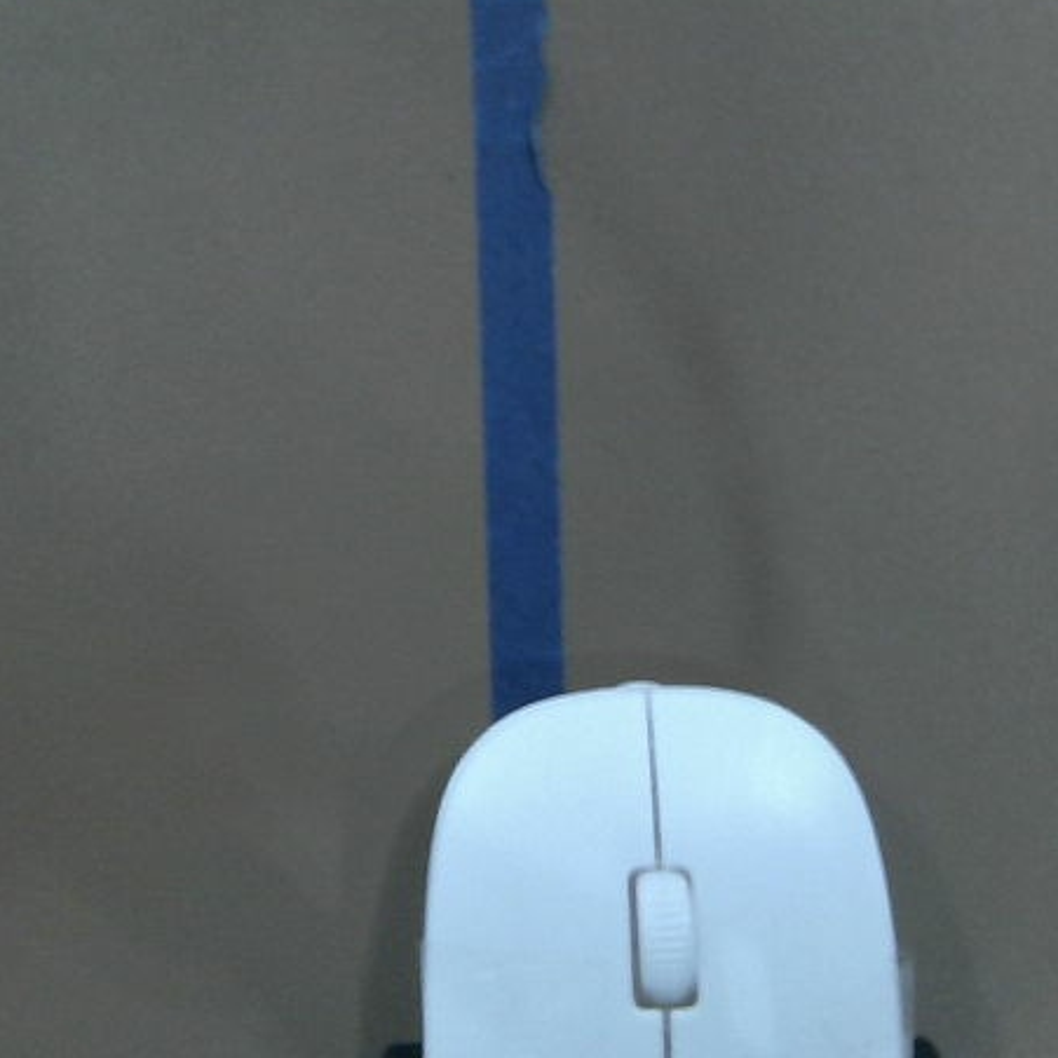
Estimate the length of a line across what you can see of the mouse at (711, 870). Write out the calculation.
Physical span ≈ 5.2 cm
Edge pixels: (428, 870), (883, 870)
Apparent span = 883 − 428 = 455 px
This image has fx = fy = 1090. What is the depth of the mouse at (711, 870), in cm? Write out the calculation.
Depth = focal length × physical span ÷ apparent span = 1090 × 5.2 ÷ 455 = 12.5 cm
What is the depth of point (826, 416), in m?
0.149
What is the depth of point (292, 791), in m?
0.152
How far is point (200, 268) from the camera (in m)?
0.147
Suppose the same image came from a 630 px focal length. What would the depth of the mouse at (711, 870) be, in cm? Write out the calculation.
Depth = focal length × physical span ÷ apparent span = 630 × 5.2 ÷ 455 = 7.2 cm
